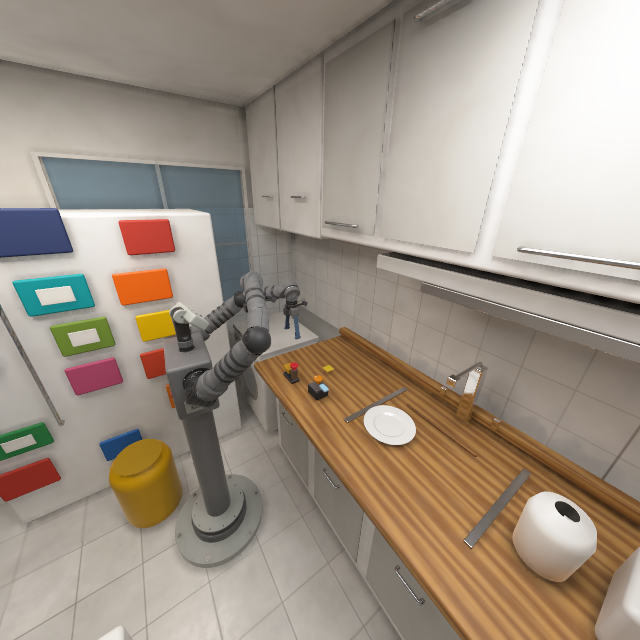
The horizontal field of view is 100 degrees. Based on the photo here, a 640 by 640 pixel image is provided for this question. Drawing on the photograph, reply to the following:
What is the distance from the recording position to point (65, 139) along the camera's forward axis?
1711mm

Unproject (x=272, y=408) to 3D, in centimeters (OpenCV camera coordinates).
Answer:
(-41.3, 76.9, 229.5)

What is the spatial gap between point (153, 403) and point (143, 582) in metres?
0.982

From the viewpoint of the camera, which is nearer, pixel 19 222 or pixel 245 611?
pixel 19 222

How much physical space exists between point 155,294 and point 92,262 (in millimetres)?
332

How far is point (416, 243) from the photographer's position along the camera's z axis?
1134 mm

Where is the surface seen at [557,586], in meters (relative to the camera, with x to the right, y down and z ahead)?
(0.722, 0.810, 0.803)

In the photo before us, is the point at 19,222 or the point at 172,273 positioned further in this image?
the point at 172,273

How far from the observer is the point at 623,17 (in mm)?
575

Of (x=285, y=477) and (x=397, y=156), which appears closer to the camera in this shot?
(x=397, y=156)

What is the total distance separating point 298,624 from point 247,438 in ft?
4.081

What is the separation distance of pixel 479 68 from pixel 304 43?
918 mm

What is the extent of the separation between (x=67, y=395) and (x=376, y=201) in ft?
6.810

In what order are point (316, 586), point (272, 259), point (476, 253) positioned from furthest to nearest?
point (272, 259), point (316, 586), point (476, 253)

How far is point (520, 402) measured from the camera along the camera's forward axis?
130.5 cm

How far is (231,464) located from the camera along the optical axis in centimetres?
211.5

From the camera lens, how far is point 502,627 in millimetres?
724

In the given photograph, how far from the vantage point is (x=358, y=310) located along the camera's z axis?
2.175 metres

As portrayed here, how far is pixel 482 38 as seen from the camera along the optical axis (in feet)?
2.574

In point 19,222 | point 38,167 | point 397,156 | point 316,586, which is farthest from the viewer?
point 38,167

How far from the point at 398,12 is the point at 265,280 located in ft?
7.133

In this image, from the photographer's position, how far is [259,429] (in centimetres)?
243.6

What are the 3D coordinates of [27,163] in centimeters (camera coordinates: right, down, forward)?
(-183.7, -98.3, 165.9)
